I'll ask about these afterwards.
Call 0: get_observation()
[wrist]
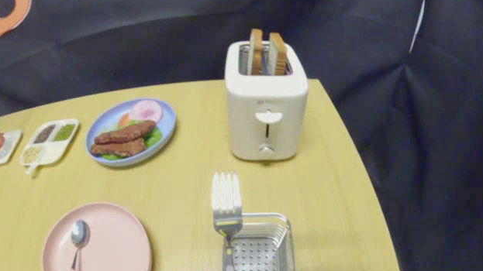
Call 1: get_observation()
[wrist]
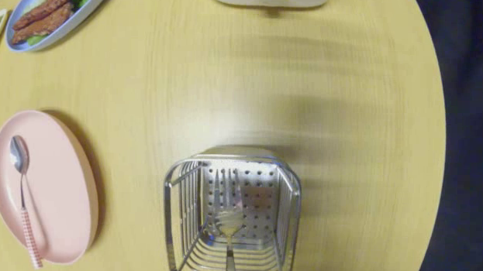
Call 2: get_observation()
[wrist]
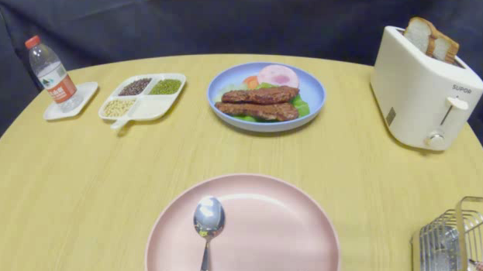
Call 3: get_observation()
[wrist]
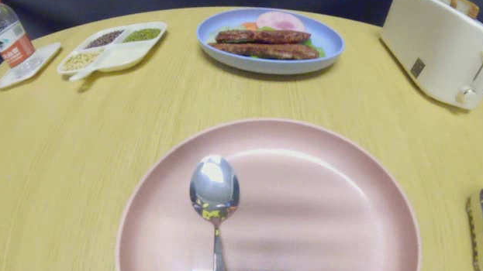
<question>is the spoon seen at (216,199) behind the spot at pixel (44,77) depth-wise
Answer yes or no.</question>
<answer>no</answer>
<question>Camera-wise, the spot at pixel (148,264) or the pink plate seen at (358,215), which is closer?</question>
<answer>spot at pixel (148,264)</answer>
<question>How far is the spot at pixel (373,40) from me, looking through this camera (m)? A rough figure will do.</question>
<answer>0.43</answer>
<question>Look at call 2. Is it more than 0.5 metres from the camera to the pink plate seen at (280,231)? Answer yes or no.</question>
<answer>no</answer>
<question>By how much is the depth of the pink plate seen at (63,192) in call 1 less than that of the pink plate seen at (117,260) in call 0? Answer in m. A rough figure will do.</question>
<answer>0.05</answer>
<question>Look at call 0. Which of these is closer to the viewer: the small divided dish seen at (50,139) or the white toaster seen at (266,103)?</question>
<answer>white toaster</answer>
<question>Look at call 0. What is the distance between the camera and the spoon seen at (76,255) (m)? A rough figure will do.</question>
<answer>0.29</answer>
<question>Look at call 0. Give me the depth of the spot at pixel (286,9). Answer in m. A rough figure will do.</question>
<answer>0.64</answer>
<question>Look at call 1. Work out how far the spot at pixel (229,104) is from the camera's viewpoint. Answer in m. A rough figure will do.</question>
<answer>0.24</answer>
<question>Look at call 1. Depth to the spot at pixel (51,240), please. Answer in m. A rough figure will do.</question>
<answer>0.23</answer>
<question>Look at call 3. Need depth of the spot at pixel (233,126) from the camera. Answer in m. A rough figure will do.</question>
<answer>0.19</answer>
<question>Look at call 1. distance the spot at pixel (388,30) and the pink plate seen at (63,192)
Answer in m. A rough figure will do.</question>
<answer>0.46</answer>
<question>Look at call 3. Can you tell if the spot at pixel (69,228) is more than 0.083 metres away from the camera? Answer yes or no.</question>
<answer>yes</answer>
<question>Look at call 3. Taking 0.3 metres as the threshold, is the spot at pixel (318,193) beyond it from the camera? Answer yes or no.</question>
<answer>no</answer>
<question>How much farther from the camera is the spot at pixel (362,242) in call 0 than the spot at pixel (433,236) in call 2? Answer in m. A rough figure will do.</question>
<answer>0.13</answer>
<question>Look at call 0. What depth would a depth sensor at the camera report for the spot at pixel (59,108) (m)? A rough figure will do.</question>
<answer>0.62</answer>
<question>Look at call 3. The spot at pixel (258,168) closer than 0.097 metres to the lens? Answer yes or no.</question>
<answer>no</answer>
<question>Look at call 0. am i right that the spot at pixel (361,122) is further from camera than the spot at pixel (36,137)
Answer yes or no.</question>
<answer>yes</answer>
